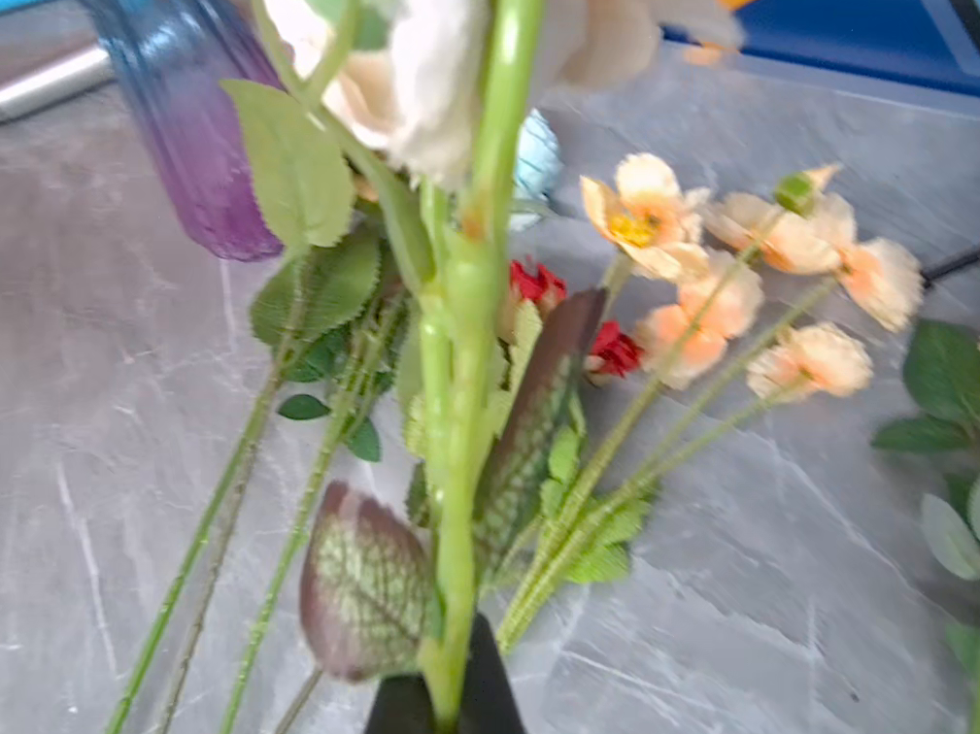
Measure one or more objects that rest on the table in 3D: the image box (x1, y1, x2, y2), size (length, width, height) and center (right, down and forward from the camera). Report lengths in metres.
1. peach artificial flower: [747, 323, 873, 401], [0.051, 0.025, 0.028], [0.162, -0.004, 0.347] m
2. peach artificial flower: [840, 239, 924, 332], [0.039, 0.031, 0.027], [0.212, -0.046, 0.364] m

